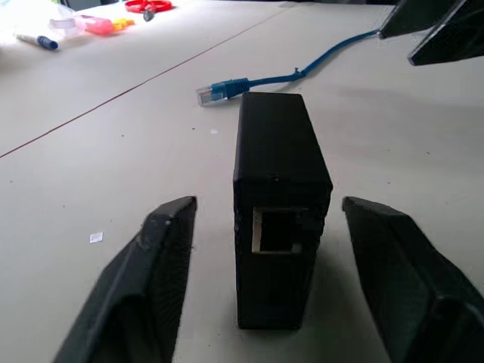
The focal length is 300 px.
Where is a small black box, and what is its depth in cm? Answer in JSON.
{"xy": [277, 200], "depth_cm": 7.6}
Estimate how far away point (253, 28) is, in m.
0.424
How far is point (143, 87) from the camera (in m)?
0.265
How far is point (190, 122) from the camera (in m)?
0.208
